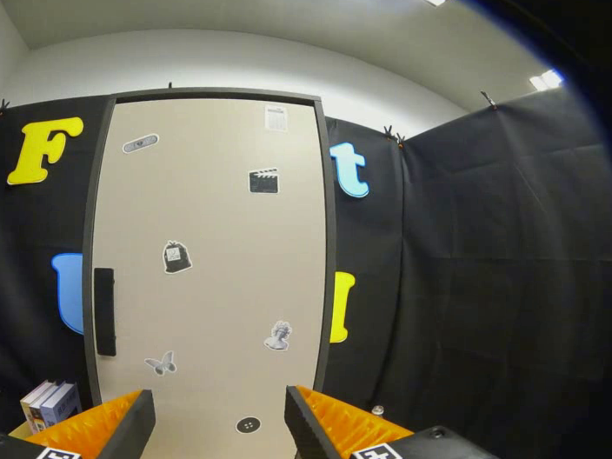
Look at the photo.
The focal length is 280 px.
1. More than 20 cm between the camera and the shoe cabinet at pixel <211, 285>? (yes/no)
Yes
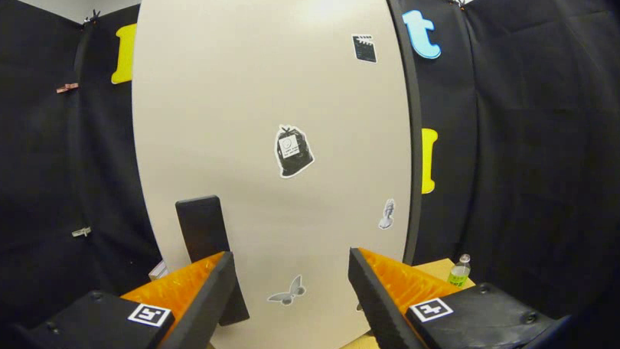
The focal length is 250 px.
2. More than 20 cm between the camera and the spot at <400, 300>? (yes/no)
No
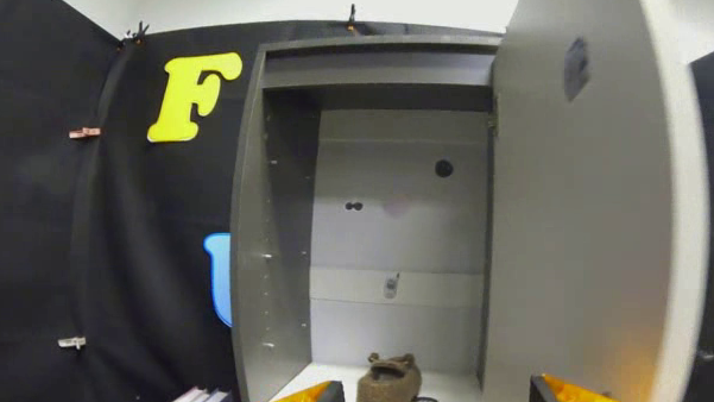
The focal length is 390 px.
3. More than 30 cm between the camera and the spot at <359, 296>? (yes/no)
Yes
